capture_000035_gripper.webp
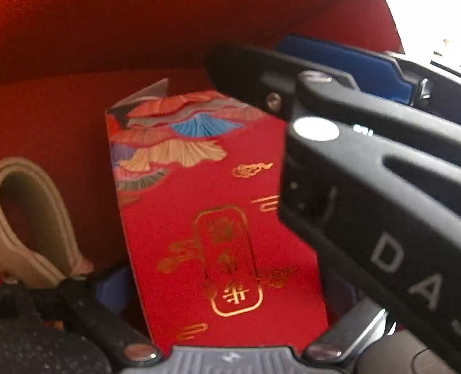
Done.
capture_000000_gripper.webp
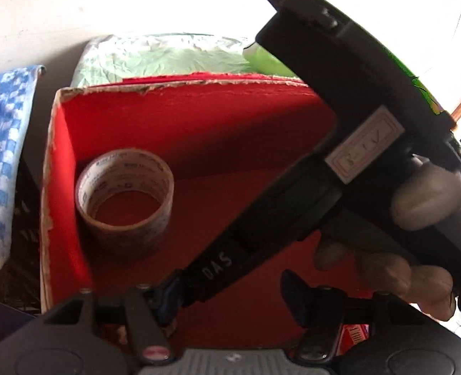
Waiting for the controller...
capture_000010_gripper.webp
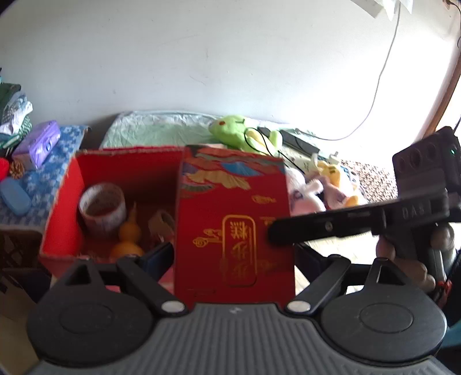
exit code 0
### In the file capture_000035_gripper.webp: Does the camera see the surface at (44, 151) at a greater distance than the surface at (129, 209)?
yes

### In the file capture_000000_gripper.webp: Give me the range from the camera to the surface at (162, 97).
The depth is 20.1 centimeters.

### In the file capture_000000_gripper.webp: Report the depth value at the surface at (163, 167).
23.1 centimeters from the camera.

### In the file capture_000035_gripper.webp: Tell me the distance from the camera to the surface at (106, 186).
Looks like 16.3 centimeters.

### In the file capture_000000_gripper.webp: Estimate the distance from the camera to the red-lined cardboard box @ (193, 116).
Estimated at 23.1 centimeters.

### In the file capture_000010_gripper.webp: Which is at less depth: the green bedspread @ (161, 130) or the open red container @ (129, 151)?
That would be the open red container.

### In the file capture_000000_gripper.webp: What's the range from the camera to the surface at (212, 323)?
The surface at (212, 323) sits about 21.6 centimeters away.

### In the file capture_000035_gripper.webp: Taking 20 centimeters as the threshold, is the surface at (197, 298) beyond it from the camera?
no

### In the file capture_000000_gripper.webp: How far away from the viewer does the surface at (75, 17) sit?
About 43.0 centimeters from the camera.

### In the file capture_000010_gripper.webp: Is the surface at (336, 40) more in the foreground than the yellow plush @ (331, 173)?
no

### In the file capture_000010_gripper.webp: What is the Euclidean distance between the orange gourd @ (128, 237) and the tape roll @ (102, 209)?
Roughly 11.4 centimeters in a straight line.

